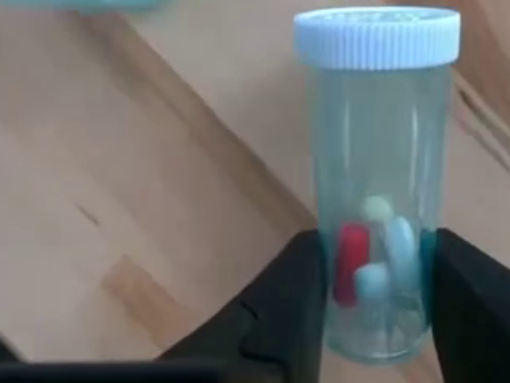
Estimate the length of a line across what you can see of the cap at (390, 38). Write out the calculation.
True size ≈ 2.7 cm
Endpoints: (294, 38), (459, 38)
Size in the image = 459 − 294 = 165 px
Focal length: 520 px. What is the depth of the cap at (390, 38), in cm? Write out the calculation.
Depth = focal length × true size / size in the image = 520 × 2.7 / 165 = 8.5 cm
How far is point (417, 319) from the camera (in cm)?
10.1
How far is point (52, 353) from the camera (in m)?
0.143
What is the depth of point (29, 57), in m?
0.123
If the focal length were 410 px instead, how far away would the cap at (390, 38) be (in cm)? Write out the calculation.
Depth = focal length × true size / size in the image = 410 × 2.7 / 165 = 6.7 cm
